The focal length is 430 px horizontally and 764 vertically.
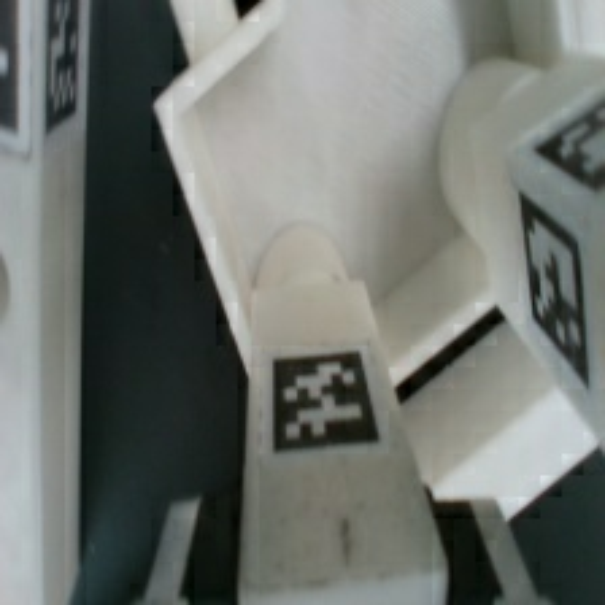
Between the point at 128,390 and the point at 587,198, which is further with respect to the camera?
the point at 128,390

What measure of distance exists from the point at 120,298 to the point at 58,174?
0.117 feet

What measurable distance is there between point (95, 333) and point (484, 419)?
13.1 cm

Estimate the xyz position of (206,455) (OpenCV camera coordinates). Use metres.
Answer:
(-0.037, 0.033, 0.159)

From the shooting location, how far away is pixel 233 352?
0.15 m

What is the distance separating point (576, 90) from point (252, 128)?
8.7cm

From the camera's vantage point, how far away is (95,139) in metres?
0.13

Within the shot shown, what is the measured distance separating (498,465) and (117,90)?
13.6 cm

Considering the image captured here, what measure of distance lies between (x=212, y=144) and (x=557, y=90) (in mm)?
95

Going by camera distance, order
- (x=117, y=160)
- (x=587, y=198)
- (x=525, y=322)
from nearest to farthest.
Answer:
(x=587, y=198) → (x=525, y=322) → (x=117, y=160)

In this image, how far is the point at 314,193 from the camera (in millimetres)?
141

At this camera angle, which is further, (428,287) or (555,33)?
(428,287)

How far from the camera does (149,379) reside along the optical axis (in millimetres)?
150

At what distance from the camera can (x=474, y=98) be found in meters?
0.13

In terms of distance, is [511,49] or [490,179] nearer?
[490,179]

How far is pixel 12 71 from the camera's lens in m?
0.10

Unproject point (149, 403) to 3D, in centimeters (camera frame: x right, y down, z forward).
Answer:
(-5.6, 2.1, 15.2)

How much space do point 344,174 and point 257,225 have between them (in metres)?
0.03

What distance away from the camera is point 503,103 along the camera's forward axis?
4.45 inches

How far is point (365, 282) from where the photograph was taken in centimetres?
14.9

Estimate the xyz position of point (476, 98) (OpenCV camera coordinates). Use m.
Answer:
(0.049, -0.033, 0.125)

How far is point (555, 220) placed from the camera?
0.09 meters

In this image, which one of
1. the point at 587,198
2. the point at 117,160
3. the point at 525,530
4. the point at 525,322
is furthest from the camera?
the point at 525,530
